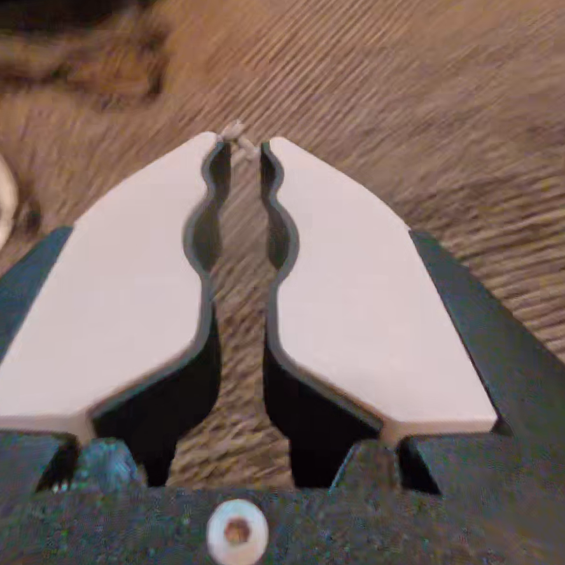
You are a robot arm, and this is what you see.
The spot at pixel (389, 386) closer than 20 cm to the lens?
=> yep
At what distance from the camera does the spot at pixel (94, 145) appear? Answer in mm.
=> 346 mm
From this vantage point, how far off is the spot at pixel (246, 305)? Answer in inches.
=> 13.2 in
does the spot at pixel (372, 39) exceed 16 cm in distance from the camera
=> yep
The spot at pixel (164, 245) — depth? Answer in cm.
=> 8.9 cm
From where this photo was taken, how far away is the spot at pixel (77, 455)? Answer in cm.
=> 6.5 cm
